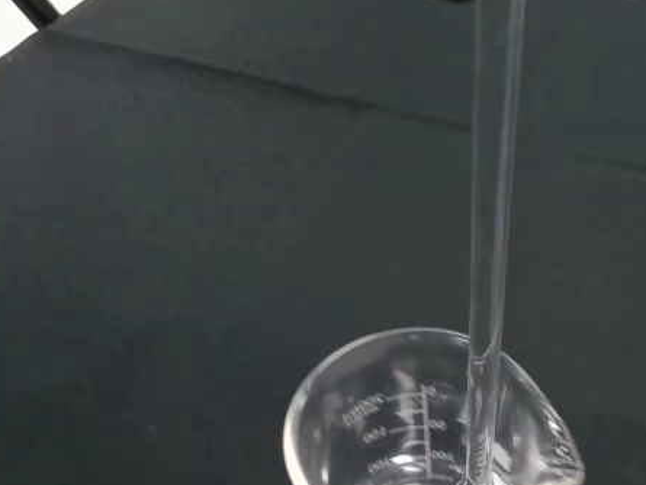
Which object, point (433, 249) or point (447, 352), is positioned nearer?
point (447, 352)

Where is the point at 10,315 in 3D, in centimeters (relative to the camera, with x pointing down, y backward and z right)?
(3.3, -40.9, -13.9)

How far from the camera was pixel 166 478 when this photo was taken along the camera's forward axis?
0.34m

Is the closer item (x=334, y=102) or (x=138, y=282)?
(x=138, y=282)

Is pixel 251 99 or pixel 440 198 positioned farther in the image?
pixel 251 99

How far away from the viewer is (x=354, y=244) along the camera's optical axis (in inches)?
16.41

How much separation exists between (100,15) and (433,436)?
17.08 inches

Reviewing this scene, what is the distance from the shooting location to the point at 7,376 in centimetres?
38.3

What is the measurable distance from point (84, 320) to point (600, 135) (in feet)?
0.89

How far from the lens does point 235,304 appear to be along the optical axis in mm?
398

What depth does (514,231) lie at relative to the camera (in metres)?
0.41

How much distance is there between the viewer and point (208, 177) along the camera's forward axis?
468 millimetres

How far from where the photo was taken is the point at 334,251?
41.5cm

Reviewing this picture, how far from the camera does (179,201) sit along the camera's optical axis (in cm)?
45.6

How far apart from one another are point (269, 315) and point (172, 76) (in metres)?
0.21

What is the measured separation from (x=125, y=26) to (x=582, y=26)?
290 mm

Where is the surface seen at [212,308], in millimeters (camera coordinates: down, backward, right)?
(30, -398, -49)

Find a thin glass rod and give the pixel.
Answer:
(492, 259)
